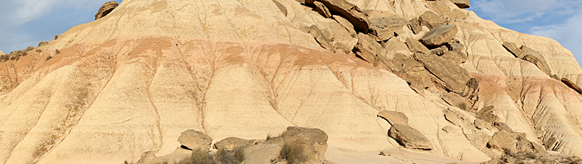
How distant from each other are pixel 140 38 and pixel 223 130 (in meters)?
11.3

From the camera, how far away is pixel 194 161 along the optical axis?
25.1 meters

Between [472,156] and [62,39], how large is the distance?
31.4 m

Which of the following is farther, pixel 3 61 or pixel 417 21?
pixel 417 21

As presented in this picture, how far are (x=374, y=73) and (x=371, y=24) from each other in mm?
18868

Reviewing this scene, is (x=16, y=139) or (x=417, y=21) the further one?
(x=417, y=21)

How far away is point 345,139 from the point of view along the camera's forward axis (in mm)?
33384

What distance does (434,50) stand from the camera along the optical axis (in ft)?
192

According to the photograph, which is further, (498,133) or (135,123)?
(498,133)

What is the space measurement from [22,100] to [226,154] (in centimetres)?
1550

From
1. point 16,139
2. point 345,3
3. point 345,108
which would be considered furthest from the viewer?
point 345,3

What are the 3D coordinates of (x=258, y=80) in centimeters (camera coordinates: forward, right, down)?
(3781, -239, -11)

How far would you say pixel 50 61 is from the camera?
36.5m

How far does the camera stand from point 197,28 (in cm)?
4265

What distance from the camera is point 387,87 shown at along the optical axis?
130 ft

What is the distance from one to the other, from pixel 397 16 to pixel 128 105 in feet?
133

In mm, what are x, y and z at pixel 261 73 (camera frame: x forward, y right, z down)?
(40112, -2329, -651)

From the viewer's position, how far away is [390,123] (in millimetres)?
35719

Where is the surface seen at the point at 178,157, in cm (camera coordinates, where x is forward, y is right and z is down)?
(2636, -563, 383)

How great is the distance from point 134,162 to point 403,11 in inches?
1913

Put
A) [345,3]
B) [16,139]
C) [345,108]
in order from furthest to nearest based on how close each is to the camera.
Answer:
[345,3], [345,108], [16,139]

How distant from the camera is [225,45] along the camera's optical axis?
41.5m

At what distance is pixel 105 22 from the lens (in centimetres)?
4263
